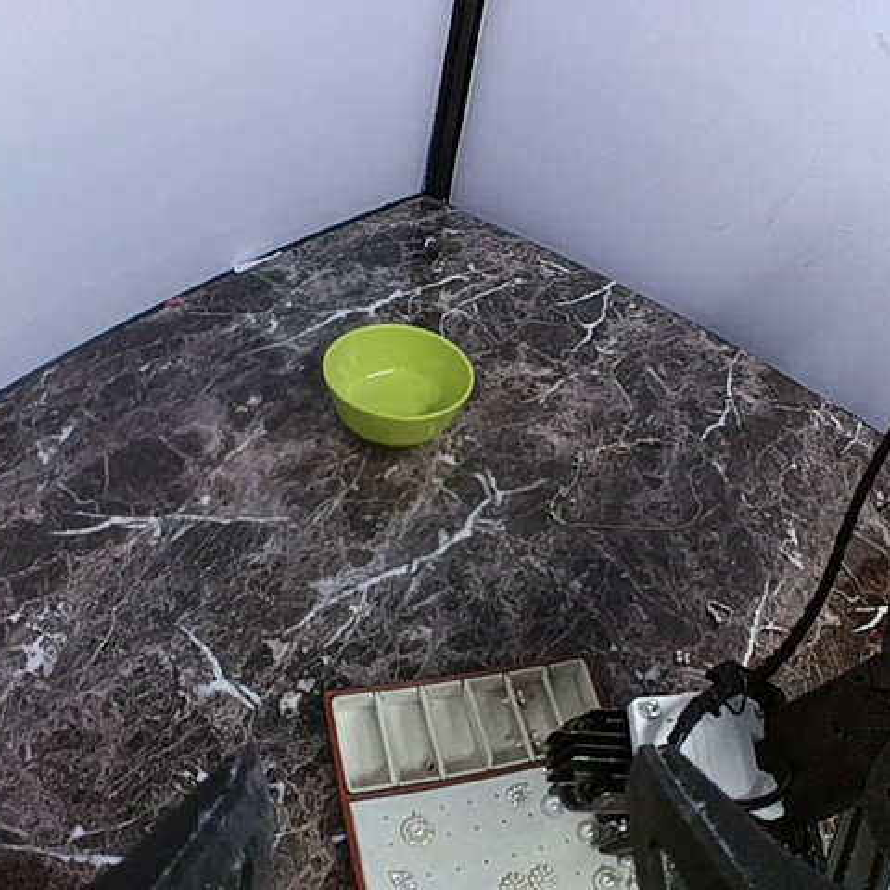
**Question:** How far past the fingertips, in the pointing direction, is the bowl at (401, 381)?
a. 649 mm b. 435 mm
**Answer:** b

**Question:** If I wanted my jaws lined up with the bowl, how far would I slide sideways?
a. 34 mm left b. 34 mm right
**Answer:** a

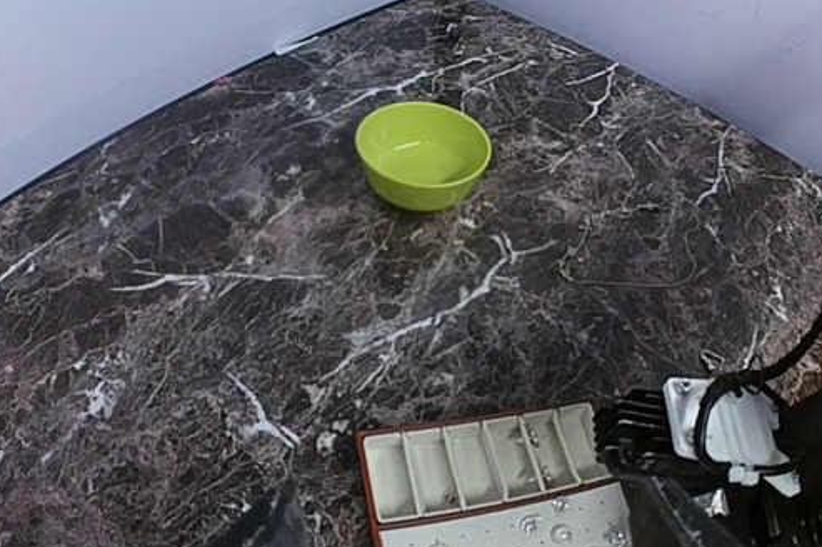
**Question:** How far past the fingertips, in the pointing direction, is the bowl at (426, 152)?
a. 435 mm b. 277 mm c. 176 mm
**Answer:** a

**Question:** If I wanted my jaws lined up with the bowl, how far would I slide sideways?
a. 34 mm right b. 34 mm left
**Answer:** b

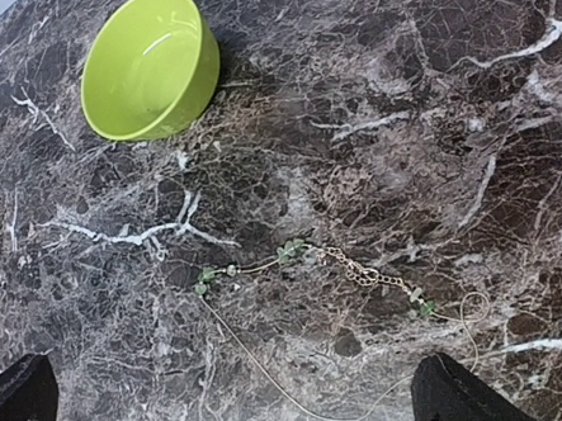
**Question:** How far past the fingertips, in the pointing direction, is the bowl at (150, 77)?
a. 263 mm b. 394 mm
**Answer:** a

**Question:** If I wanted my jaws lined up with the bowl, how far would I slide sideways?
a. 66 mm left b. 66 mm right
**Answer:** a

